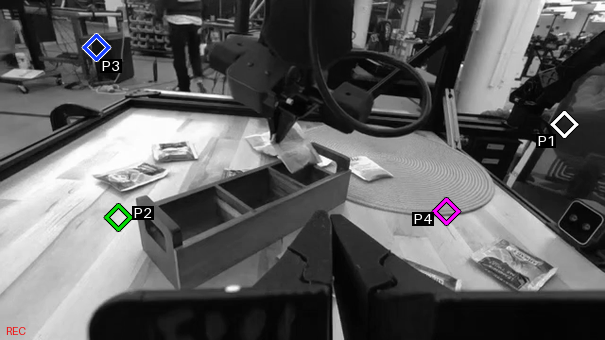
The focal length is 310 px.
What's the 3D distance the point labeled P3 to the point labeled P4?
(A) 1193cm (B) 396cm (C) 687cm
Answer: B
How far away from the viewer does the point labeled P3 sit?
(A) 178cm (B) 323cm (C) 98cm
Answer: B
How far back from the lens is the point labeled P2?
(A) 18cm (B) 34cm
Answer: B
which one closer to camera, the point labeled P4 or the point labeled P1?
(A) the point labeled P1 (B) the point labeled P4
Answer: B
